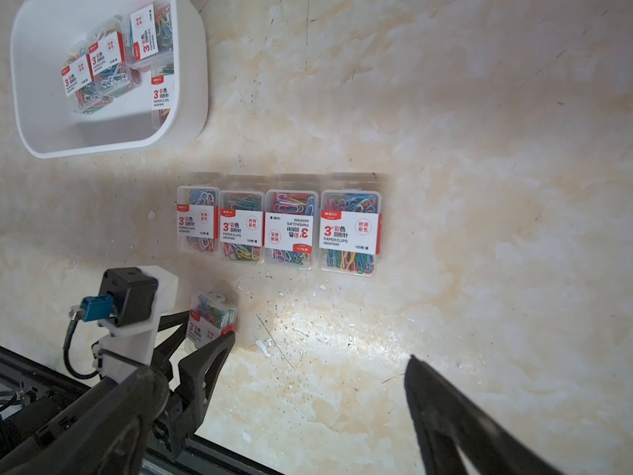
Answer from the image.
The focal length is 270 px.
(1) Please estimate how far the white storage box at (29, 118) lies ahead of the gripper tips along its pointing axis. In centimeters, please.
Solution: 28.4 cm
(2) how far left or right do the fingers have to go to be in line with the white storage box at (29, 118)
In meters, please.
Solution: left: 0.310 m
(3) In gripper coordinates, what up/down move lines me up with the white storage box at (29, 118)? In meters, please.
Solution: up: 0.051 m
